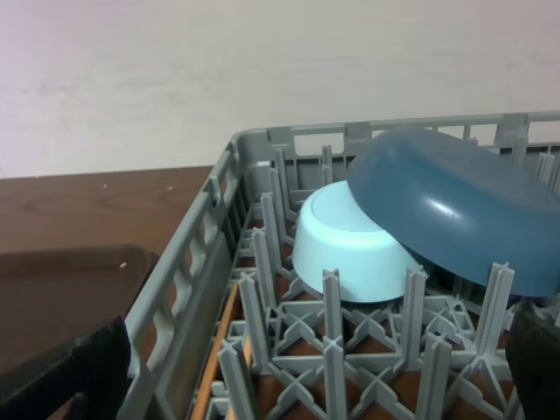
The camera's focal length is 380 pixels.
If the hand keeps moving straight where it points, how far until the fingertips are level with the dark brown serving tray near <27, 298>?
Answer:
22.2 centimetres
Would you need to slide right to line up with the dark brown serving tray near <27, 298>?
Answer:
no
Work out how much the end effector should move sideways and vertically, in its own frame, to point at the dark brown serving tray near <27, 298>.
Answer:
28.2 centimetres left, 16.1 centimetres down
